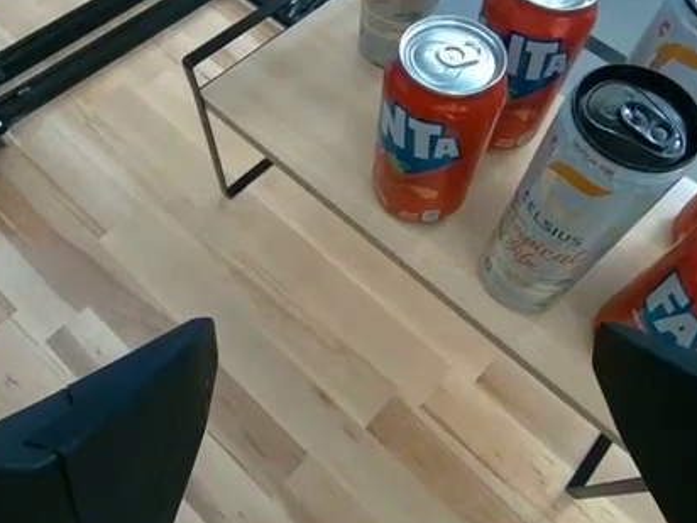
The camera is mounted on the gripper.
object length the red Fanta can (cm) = 12.5
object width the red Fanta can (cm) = 6.3
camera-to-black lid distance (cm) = 21.8
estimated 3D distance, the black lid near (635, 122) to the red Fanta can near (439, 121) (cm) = 9.2
